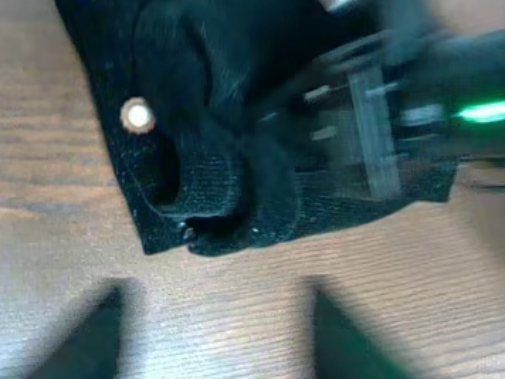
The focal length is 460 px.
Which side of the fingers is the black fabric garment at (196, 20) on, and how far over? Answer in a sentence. I need to move sideways to line up with the black fabric garment at (196, 20), and the move is 0.8 cm to the left.
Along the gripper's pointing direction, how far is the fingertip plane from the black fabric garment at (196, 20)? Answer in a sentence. The gripper's remaining advance to be level with the black fabric garment at (196, 20) is 25.6 cm.
